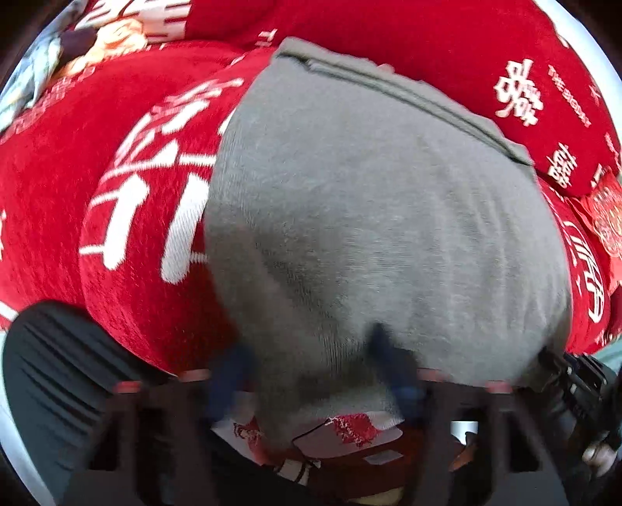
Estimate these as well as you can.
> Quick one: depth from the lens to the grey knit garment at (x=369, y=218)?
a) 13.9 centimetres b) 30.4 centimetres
a) 13.9 centimetres
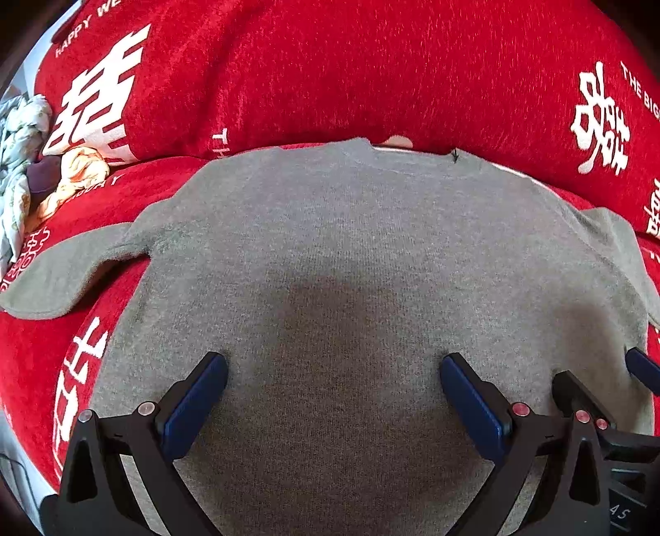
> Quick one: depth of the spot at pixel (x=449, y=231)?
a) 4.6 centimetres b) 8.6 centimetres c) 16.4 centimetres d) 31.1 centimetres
c) 16.4 centimetres
